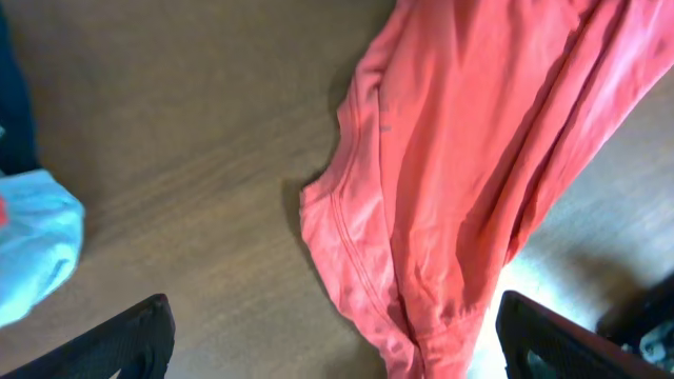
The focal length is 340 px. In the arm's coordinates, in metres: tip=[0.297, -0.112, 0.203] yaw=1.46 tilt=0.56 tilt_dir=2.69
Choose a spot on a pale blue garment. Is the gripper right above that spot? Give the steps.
Pale blue garment: pixel (31, 253)
Going straight down, the gripper lands at: (287, 243)
Offset right in the image ~ -0.170 m
Offset up in the image ~ -0.002 m
Image right, in the arm's axes = (cos(yaw), sin(yaw)) = (cos(1.46), sin(1.46)) = (0.111, 0.994)
Image up, in the arm's axes = (-sin(yaw), cos(yaw)) = (-0.994, 0.111)
Move = offset right * image right + offset up * image up = -0.170 * (0.111, 0.994) + (-0.002) * (-0.994, 0.111) = (-0.017, -0.169) m
New position = tip + move = (0.297, -0.112) + (-0.017, -0.169) = (0.280, -0.281) m
Distance to move = sqrt((-0.017)**2 + (-0.169)**2) = 0.170 m
Lined up (within 0.02 m)? 0.170 >= 0.02, so no
